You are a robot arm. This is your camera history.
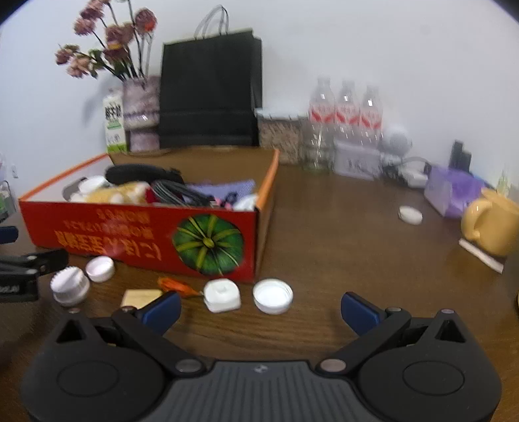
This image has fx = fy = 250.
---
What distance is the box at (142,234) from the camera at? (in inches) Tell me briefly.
7.8 inches.
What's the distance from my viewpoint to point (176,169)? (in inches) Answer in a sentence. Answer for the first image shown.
The camera is 14.8 inches from point (176,169).
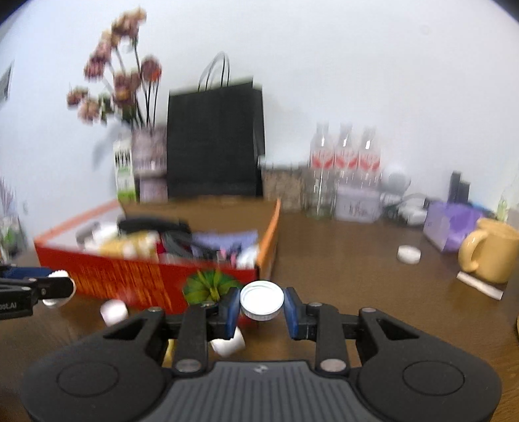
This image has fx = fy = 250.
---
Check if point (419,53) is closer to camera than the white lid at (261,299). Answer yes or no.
No
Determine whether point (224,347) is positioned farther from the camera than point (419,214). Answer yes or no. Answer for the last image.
No
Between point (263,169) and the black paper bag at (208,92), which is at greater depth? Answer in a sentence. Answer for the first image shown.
It would be the black paper bag at (208,92).
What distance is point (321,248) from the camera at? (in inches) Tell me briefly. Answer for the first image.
10.3 inches, roughly.
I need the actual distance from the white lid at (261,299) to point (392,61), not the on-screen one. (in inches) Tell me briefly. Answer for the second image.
Somewhere around 29.0 inches.
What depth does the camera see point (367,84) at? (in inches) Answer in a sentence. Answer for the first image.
Point (367,84) sits about 21.4 inches away.
